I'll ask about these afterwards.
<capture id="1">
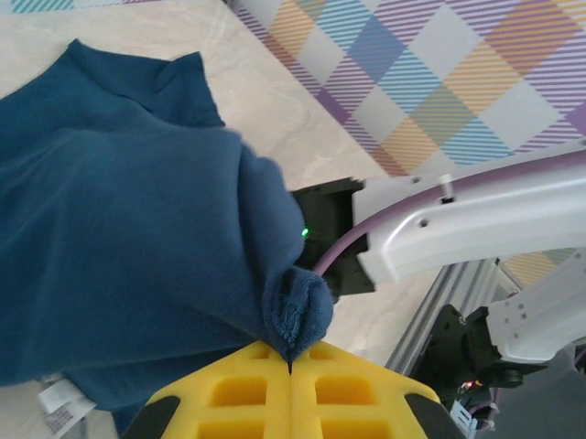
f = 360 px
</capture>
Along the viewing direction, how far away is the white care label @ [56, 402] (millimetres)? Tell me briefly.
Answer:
Depth: 309 millimetres.
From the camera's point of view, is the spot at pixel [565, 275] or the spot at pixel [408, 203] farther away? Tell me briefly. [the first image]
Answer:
The spot at pixel [565, 275], by depth.
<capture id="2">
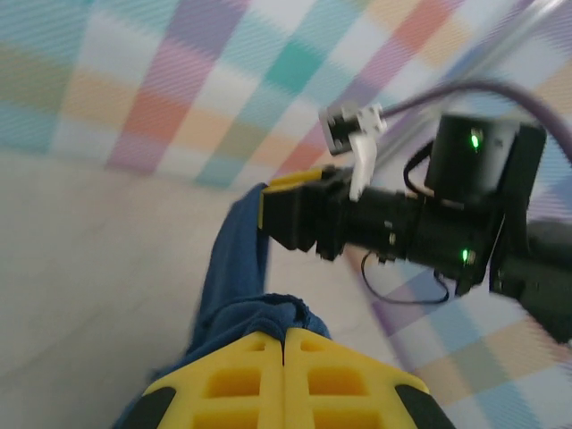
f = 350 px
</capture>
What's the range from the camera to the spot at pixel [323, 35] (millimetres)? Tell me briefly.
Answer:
Around 569 millimetres.
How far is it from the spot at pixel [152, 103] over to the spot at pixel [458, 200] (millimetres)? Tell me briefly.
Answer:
Around 478 millimetres, point to point.
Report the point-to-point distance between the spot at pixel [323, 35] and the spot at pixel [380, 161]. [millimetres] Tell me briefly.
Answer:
Close to 406 millimetres.
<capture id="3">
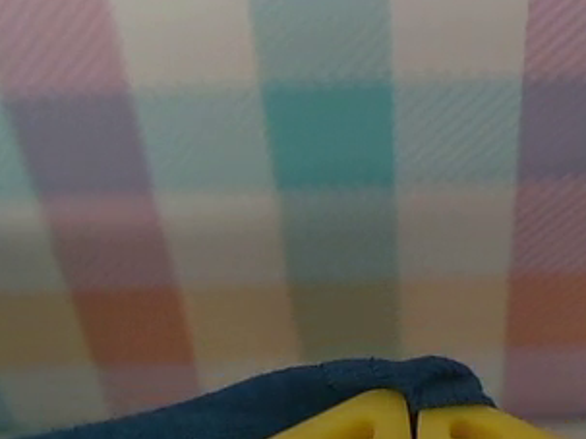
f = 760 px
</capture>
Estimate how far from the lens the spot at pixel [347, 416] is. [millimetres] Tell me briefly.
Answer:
Approximately 85 millimetres.
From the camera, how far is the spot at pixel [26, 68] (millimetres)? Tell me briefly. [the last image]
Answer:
Looks like 517 millimetres.
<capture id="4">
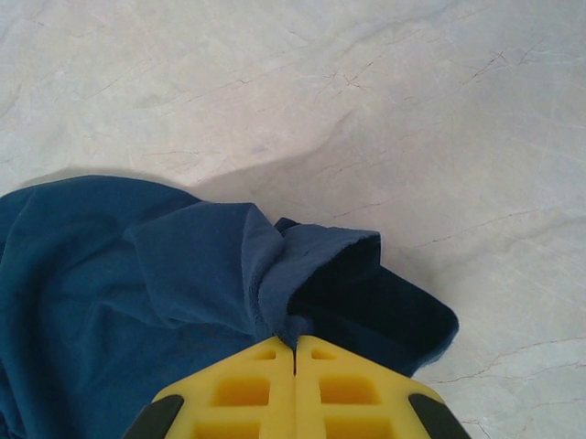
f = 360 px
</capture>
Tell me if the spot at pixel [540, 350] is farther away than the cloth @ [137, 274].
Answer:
No
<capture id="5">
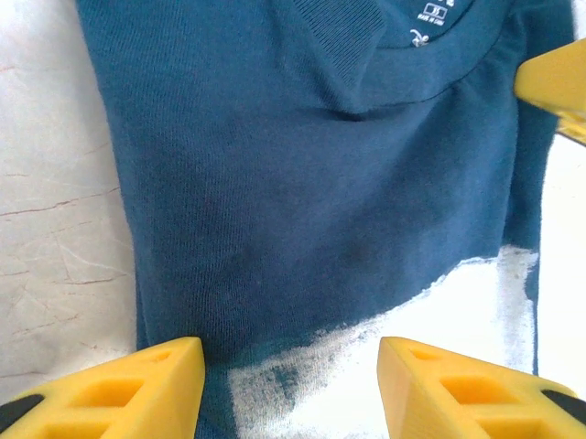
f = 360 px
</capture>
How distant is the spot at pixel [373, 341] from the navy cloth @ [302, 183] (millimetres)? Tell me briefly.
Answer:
About 73 millimetres, straight-line.
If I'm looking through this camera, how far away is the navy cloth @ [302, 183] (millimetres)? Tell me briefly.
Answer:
The depth is 127 millimetres.
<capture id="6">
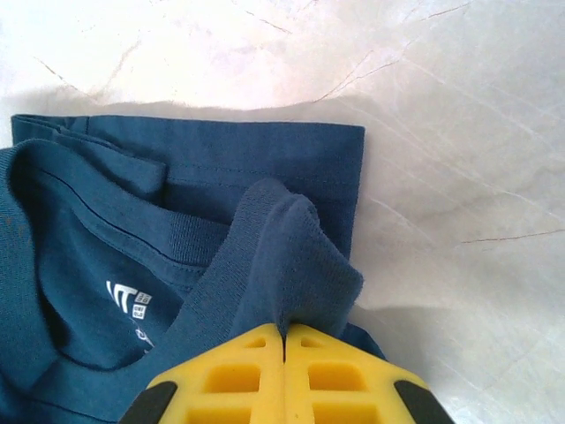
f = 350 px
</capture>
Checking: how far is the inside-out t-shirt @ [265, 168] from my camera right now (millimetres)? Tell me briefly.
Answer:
About 136 millimetres.
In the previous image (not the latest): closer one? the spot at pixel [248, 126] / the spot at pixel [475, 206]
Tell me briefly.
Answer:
That would be the spot at pixel [248, 126].
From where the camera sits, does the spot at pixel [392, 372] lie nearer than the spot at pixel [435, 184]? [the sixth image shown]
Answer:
Yes
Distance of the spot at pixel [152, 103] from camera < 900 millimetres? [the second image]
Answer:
Yes
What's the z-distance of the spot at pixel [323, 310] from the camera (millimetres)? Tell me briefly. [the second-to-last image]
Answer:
It's 133 millimetres away.
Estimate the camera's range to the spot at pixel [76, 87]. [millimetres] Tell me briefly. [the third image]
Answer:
Depth: 522 millimetres.
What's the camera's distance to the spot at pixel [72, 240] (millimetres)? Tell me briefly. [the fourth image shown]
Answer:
I'd say 297 millimetres.
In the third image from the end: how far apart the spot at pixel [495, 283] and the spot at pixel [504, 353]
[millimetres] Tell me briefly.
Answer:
It comes to 41 millimetres.
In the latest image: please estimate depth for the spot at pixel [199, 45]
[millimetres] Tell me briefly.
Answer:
About 152 millimetres from the camera.
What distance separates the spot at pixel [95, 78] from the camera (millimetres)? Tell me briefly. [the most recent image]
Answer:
Roughly 180 millimetres from the viewpoint.
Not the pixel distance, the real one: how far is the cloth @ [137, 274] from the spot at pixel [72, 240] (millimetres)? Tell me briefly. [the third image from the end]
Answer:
Looks like 71 millimetres.
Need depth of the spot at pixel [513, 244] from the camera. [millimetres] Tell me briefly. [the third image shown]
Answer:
572 millimetres, roughly.
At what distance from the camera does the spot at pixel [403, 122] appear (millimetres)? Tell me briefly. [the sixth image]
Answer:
Roughly 118 millimetres from the viewpoint.
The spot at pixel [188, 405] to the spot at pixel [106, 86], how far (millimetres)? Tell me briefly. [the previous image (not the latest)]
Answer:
Close to 84 millimetres.
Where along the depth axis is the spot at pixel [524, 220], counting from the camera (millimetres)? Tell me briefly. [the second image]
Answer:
The spot at pixel [524, 220] sits about 233 millimetres away.
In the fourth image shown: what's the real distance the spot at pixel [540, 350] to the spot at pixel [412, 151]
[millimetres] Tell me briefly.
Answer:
Roughly 142 millimetres.
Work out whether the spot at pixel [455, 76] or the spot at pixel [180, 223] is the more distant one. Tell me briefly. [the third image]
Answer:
The spot at pixel [180, 223] is further.
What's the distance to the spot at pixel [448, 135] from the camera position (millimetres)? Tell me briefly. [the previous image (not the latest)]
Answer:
Looks like 161 millimetres.
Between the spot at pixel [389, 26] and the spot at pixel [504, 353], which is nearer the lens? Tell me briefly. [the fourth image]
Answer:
Going with the spot at pixel [504, 353].
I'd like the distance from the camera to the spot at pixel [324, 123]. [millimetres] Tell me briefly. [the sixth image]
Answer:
Approximately 130 millimetres.
